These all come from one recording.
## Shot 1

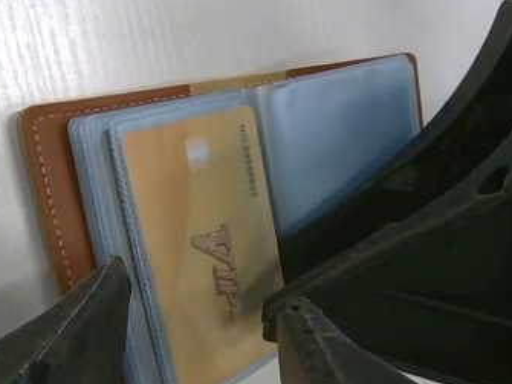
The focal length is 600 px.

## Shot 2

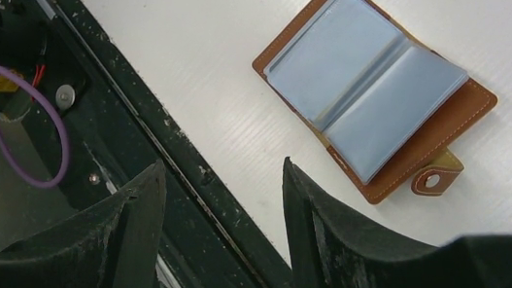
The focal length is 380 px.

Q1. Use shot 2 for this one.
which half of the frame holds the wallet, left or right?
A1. right

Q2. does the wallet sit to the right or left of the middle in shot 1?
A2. left

